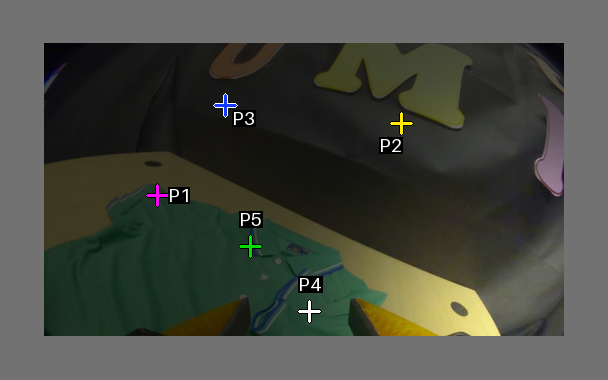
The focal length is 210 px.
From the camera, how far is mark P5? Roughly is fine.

I'd estimate 279 mm.

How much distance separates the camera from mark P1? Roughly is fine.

Looks like 317 mm.

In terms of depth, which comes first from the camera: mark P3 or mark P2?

Going with mark P2.

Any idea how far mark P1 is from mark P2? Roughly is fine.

approx 503 mm

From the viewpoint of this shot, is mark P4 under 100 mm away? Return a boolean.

false

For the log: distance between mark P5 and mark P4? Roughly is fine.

approx 138 mm

